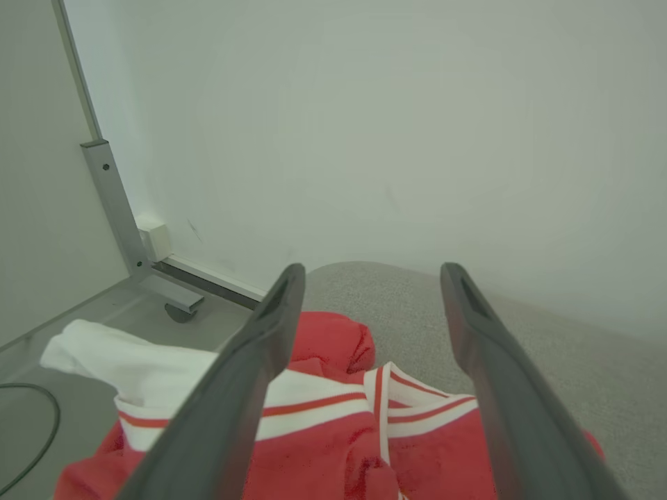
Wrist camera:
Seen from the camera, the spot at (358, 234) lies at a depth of 55.3 cm.
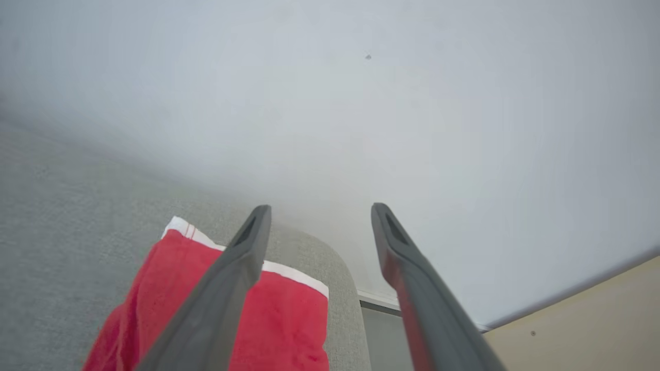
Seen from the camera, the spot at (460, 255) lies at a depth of 55.8 cm.
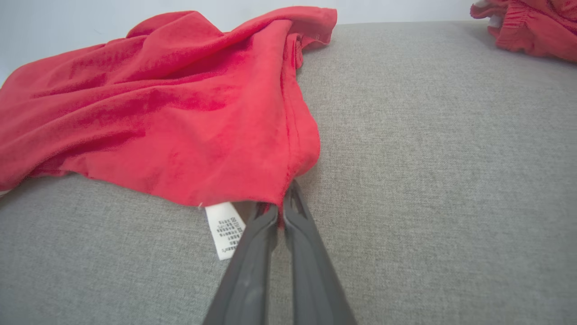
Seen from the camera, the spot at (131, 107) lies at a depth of 17.8 cm.
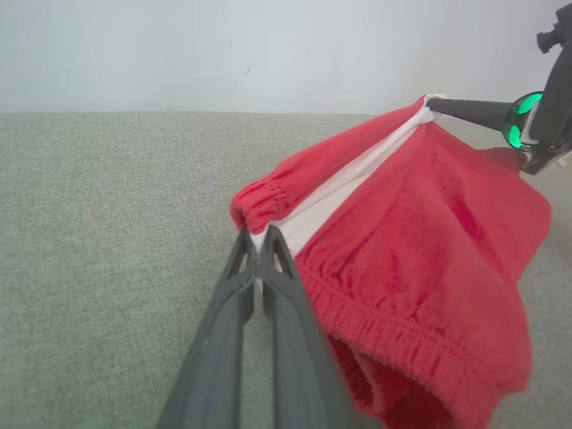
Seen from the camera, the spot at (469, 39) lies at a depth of 64.3 cm.
